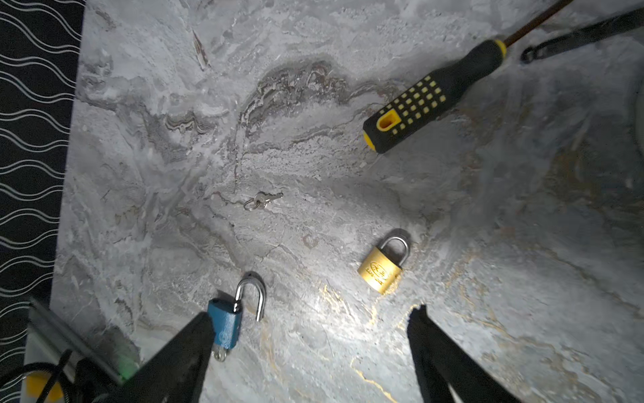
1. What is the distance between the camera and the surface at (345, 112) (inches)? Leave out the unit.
7.6
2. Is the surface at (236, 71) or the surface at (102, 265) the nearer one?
surface at (236, 71)
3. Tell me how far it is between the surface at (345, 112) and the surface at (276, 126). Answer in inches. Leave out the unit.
2.7
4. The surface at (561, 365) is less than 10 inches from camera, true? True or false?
true
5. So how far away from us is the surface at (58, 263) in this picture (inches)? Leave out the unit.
15.3
